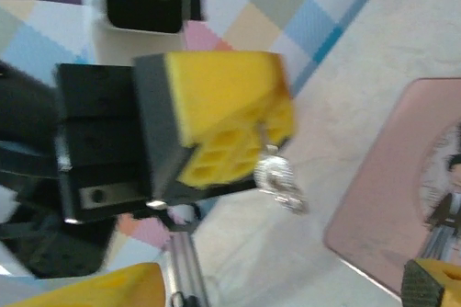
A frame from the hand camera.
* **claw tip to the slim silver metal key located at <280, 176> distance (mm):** 39
